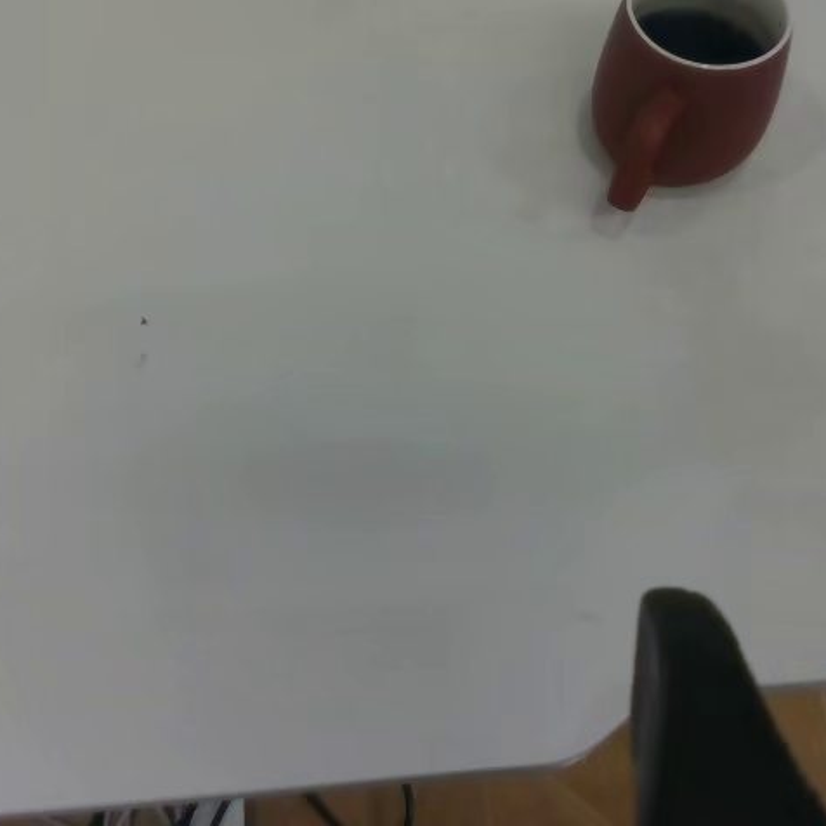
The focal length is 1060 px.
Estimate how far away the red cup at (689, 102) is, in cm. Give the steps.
Physical span ≈ 9.3 cm
Opposite edges: (592, 102), (776, 102)
Apparent span = 776 - 592 = 184 px
Depth = focal length × physical span / apparent span = 1060 × 9.3 / 184 = 53.6 cm
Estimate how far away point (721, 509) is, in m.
0.509
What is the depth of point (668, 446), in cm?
52.2
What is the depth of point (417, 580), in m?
0.495
